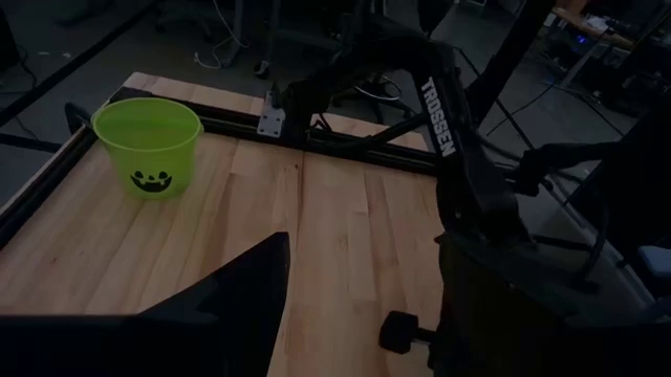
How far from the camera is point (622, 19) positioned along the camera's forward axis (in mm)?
4095

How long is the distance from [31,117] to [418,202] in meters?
2.159

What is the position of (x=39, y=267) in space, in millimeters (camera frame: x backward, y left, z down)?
(-442, 393, 100)

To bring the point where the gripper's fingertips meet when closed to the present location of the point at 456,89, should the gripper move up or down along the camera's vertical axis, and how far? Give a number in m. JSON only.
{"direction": "up", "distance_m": 0.135}

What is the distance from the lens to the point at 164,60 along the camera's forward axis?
2598mm

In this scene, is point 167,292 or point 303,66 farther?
point 303,66

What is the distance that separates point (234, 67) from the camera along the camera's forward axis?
2.797 meters

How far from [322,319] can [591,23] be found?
5068 millimetres

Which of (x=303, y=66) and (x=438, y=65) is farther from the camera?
(x=303, y=66)

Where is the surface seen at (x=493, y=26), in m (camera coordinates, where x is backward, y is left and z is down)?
(-5.231, -2.417, -2.563)

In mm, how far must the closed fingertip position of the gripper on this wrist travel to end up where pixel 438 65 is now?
339

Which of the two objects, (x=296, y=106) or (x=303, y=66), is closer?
(x=296, y=106)

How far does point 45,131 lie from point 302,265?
1.961m

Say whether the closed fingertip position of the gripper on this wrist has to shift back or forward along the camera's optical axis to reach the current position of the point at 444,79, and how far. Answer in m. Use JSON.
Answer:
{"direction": "forward", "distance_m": 0.276}

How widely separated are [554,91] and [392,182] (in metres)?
4.749

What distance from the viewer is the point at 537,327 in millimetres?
63

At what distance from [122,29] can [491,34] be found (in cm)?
482.9

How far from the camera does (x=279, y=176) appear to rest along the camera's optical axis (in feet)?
2.282

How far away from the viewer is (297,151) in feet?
2.523

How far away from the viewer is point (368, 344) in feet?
1.601

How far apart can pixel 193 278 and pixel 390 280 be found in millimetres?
314

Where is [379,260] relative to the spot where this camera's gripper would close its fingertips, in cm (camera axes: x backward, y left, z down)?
(-49.5, -6.3, 10.3)

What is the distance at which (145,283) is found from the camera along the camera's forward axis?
0.464 metres

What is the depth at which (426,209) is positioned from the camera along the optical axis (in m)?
0.743

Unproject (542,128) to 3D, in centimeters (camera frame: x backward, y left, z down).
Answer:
(-346.5, -210.7, -65.0)

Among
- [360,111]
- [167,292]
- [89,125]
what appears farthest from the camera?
[360,111]

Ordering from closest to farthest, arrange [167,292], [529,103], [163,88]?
1. [167,292]
2. [163,88]
3. [529,103]
